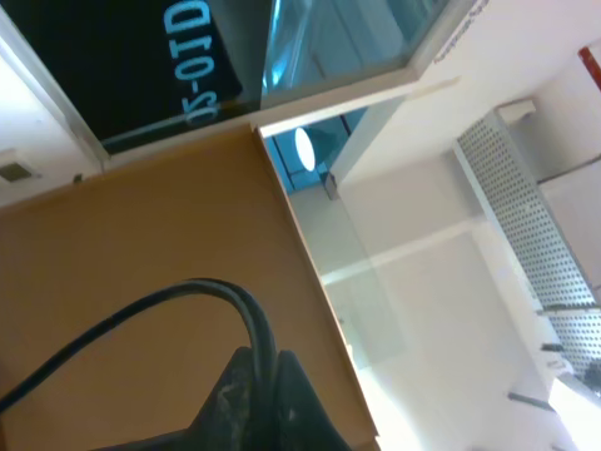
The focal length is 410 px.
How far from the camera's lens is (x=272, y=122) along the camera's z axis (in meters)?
1.145

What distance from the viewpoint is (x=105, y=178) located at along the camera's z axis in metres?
1.040

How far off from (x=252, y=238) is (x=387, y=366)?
1.310m

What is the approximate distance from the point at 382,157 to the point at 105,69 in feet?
4.517

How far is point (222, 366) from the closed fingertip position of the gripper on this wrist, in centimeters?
92.2

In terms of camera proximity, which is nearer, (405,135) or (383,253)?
(405,135)

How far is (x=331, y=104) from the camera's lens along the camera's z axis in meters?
1.184

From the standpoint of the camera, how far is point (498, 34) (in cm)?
115.0

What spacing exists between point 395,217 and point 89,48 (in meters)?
1.771

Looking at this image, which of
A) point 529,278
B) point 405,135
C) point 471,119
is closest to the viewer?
point 405,135

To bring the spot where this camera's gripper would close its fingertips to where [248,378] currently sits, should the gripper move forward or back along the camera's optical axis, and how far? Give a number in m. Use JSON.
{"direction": "back", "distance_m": 0.020}

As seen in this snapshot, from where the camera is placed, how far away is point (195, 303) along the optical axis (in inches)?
38.50

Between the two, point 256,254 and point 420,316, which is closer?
point 256,254

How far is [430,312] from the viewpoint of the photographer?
213.0 centimetres

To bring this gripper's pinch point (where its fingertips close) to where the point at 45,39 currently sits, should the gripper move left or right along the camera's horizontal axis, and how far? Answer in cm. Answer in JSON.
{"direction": "left", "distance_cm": 41.2}

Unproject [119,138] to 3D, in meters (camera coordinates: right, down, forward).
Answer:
(-0.461, -0.221, 1.004)

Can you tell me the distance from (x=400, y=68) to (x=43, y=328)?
47.25 inches

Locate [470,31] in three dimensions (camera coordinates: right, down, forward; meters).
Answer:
(0.434, -0.497, 1.070)

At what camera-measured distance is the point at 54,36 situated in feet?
2.102

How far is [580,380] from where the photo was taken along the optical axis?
6.395 ft

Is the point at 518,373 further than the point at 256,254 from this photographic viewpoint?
Yes

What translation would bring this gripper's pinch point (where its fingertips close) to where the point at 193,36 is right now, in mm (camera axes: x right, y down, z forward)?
(-201, -399, 679)

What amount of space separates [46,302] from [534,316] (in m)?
2.117

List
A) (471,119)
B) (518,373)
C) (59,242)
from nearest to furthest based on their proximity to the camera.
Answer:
(59,242), (471,119), (518,373)

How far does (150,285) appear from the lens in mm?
978

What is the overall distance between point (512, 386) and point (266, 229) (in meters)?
1.778

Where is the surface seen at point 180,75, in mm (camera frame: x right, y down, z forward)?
(-261, -325, 867)
